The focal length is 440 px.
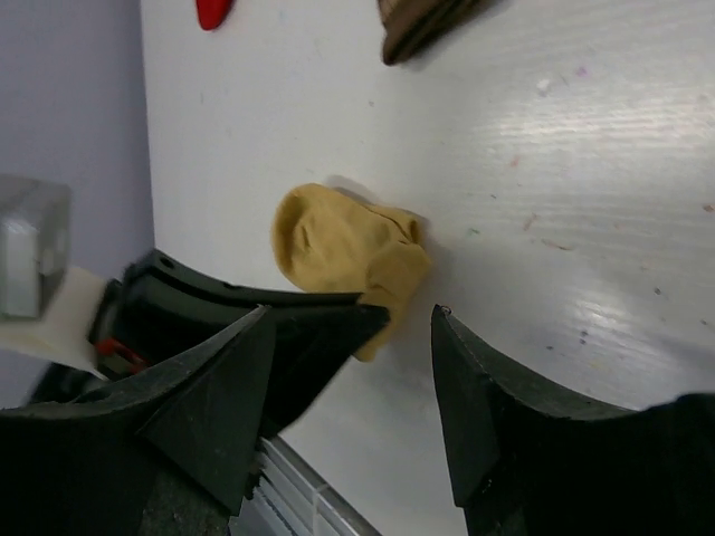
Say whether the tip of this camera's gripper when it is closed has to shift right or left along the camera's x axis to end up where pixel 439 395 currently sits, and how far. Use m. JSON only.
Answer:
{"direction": "right", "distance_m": 0.027}

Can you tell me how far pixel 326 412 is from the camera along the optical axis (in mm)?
338

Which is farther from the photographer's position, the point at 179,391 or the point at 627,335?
the point at 627,335

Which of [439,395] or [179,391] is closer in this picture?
[179,391]

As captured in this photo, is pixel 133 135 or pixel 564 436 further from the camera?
pixel 133 135

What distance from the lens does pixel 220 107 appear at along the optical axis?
17.10 inches

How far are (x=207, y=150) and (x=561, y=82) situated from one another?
0.399 m

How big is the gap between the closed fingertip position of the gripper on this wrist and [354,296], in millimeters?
85

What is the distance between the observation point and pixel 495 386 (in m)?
0.084

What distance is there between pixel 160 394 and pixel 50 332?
0.120 meters

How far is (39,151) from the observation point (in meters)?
0.590

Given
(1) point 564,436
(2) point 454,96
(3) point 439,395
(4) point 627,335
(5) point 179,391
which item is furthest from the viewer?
(2) point 454,96

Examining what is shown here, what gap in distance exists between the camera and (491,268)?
0.682 ft

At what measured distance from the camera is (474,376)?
9.0 centimetres

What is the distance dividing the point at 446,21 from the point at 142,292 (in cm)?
18.0

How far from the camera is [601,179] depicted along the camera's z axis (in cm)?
16.5

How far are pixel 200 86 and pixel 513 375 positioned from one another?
48.8cm

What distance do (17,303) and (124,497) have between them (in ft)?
0.414

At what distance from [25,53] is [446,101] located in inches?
24.59

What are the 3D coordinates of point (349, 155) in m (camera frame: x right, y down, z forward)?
(-0.011, -0.071, 0.283)

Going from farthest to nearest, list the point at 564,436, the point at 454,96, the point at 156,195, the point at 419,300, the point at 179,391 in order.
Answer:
the point at 156,195
the point at 419,300
the point at 454,96
the point at 179,391
the point at 564,436

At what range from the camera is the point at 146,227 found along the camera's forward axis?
69.0 centimetres

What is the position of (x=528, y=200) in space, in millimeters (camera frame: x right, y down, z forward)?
(70, -28, 189)

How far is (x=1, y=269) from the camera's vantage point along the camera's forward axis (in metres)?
0.144

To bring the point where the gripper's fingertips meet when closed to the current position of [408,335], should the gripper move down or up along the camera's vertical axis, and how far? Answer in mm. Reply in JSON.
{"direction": "down", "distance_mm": 22}

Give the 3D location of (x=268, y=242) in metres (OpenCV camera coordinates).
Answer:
(-0.085, -0.020, 0.382)

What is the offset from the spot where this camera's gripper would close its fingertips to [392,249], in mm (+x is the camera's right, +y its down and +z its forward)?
(19, -27, 78)
